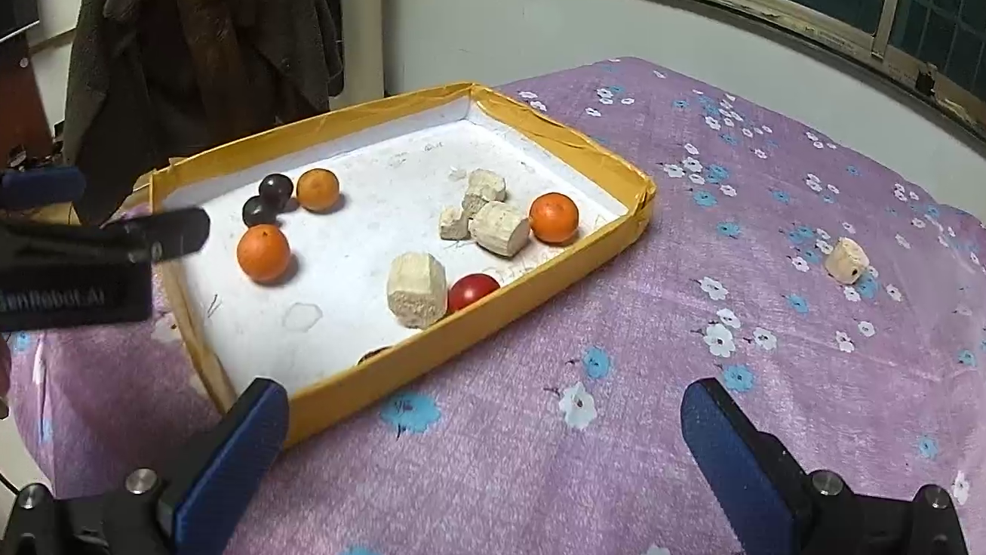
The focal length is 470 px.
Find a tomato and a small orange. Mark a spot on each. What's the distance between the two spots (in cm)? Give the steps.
Tomato: pixel (470, 282), depth ≈ 24.5 cm
Small orange: pixel (554, 214), depth ≈ 29.7 cm
Difference in the image plane ≈ 6.6 cm
Depth difference = 29.7 - 24.5 = 5.2 cm
Straight-line distance = √(difference in the image plane² + depth difference²) = √(6.6² + 5.2²) = 8.4 cm
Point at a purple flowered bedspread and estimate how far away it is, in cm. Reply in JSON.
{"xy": [503, 548], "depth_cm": 15.8}
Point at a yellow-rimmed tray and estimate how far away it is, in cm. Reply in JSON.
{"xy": [403, 156], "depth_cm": 37.7}
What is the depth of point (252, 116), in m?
0.914
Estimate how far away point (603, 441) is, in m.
0.201
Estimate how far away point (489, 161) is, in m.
0.386
